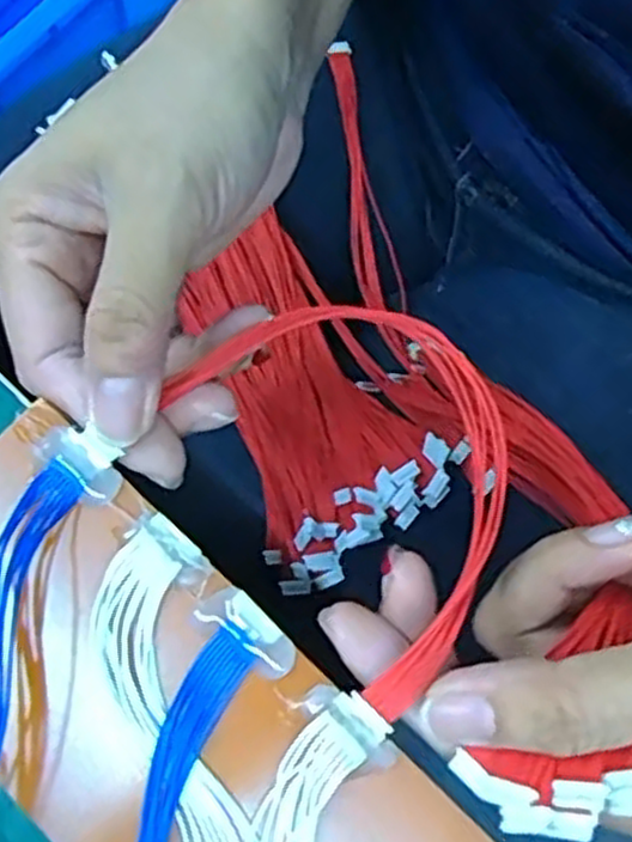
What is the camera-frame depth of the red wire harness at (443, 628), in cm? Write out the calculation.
Opposite edges: (207, 352), (433, 682)
Real size across the view ~ 10.6 cm
Size in the image = sqrt((433 - 207)**2 + (682 - 352)**2) = 400 px
Focal length ~ 870 px
Distance from the camera = focal length * real size / size in the image = 870 * 10.6 / 400 = 23.1 cm
